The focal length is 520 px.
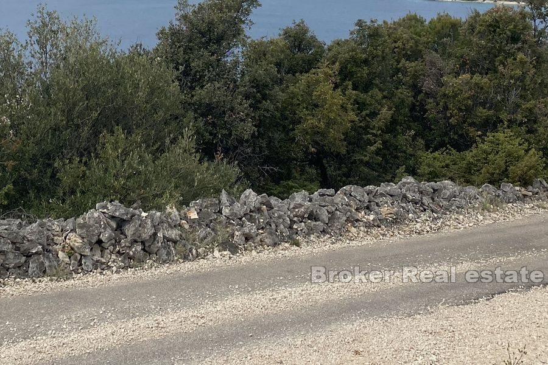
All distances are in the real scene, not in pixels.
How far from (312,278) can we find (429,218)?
464cm

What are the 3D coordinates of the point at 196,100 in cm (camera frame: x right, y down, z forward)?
(-304, -320, 2025)

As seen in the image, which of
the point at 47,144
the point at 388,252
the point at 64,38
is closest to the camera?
the point at 388,252

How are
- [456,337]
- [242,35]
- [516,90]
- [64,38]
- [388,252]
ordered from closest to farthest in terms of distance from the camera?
1. [456,337]
2. [388,252]
3. [64,38]
4. [242,35]
5. [516,90]

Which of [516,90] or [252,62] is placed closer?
[252,62]

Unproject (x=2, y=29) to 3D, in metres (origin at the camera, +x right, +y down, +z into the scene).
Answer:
(-7.96, -4.49, 15.20)

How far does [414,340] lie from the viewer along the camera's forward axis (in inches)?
263

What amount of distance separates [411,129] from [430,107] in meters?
1.89

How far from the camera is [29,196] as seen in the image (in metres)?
12.5

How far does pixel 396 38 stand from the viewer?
33844 millimetres

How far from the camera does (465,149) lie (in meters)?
31.0

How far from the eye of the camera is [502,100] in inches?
1167

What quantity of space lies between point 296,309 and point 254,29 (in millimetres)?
22506

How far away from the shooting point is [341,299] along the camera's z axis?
789 cm

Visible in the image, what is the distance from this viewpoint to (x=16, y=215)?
1131 cm

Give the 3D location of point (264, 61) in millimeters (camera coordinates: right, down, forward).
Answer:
(-439, -5618, 24062)

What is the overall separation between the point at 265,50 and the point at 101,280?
2045cm

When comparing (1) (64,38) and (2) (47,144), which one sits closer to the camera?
(2) (47,144)

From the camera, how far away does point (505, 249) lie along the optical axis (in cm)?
1062

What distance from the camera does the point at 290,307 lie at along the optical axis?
24.9ft

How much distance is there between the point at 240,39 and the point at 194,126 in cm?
475

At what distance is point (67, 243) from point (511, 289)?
749cm

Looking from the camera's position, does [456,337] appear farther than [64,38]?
No
